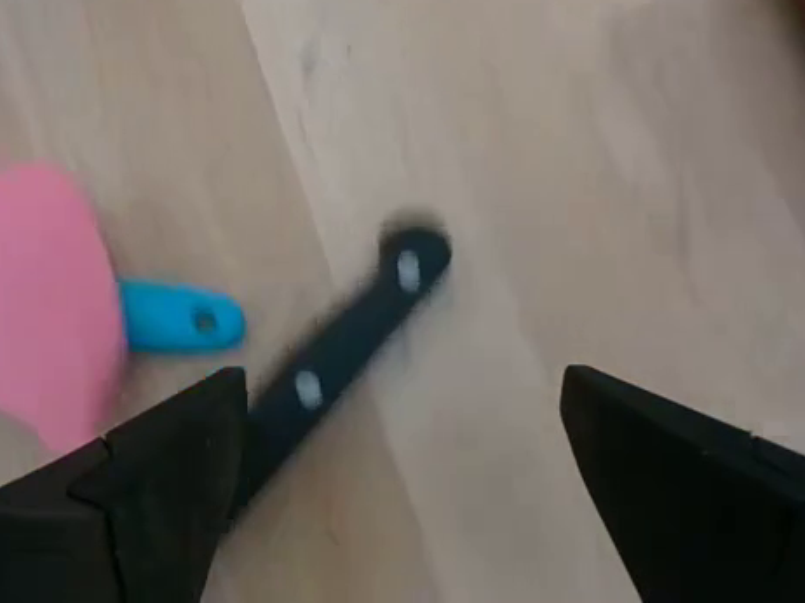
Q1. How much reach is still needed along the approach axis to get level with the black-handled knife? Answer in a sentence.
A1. Looking down the gripper's axis, the fingertips are behind the black-handled knife by 2.9 cm.

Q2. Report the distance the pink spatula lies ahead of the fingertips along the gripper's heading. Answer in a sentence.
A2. The gripper's remaining advance to be level with the pink spatula is 3.0 cm.

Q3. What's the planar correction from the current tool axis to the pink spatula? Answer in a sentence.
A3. In the wrist camera view, aligning the jaws with the pink spatula takes a move of 8.8 cm left and 0.9 cm up.

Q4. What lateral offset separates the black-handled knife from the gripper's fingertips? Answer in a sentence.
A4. The side offset from the fingertips to the black-handled knife works out to 1.2 cm left.

